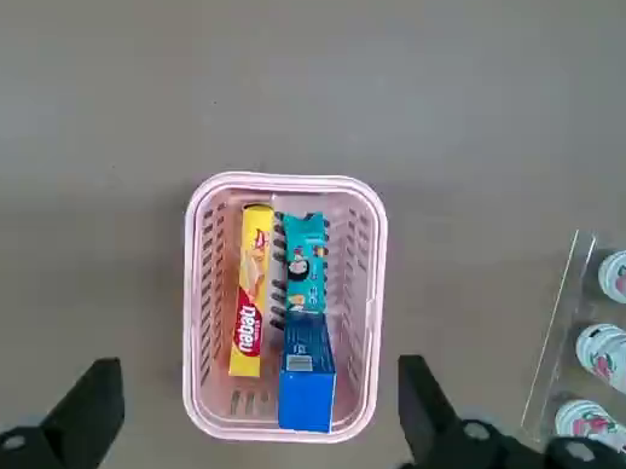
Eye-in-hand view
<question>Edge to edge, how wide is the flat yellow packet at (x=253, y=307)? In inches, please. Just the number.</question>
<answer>1.3</answer>
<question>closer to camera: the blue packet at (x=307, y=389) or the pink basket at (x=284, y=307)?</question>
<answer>blue packet</answer>
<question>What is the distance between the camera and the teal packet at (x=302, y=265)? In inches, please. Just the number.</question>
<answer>22.9</answer>
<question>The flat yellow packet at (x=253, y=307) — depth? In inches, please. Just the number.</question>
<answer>20.7</answer>
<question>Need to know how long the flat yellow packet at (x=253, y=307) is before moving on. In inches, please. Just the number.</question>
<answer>7.8</answer>
